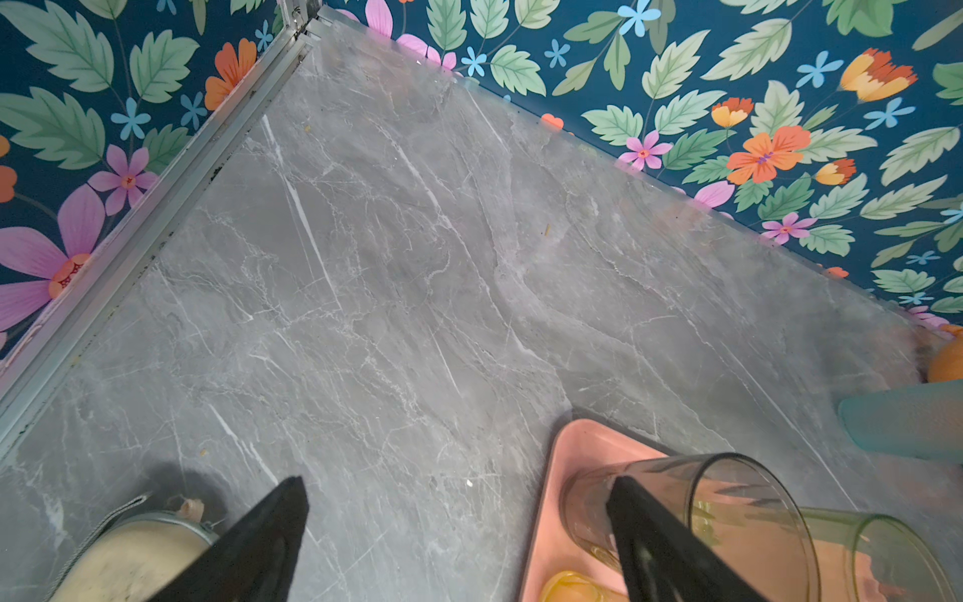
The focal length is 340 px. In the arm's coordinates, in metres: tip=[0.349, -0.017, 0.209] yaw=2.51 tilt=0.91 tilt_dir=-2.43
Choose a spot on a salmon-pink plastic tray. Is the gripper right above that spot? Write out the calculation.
Salmon-pink plastic tray: pixel (590, 446)
Where the gripper would land: (399, 470)
Gap right in the picture ≈ 0.172 m
Gap up in the picture ≈ 0.017 m
Picture right, in the arm's axes = (cos(yaw), sin(yaw)) = (cos(2.51), sin(2.51)) = (-0.807, 0.590)
Picture up, in the arm's axes = (-sin(yaw), cos(yaw)) = (-0.590, -0.807)
Move = gap right × picture right + gap up × picture up = 0.172 × (-0.807, 0.590) + 0.017 × (-0.590, -0.807) = (-0.149, 0.088) m
Target = tip + move = (0.349, -0.017) + (-0.149, 0.088) = (0.200, 0.071) m
Distance to move = √((-0.149)² + 0.088²) = 0.173 m
Lined up (within 0.02 m)? 0.173 ≥ 0.02, so no
